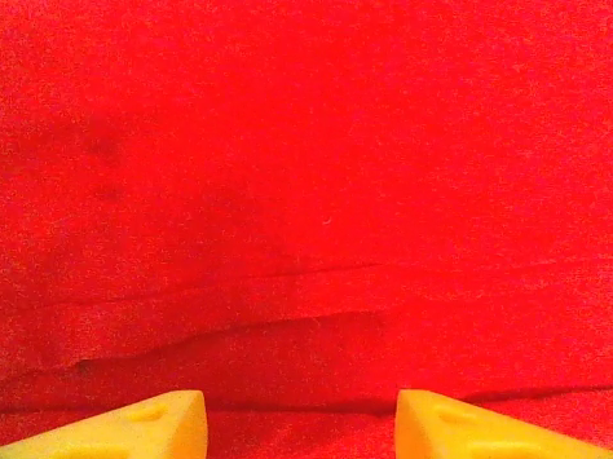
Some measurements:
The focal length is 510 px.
To be level with the red cloth at [270, 181], the gripper must still advance 5.4 cm.
Centering the tool tip on the red cloth at [270, 181] calls for a sideways translation of 0.8 cm left.
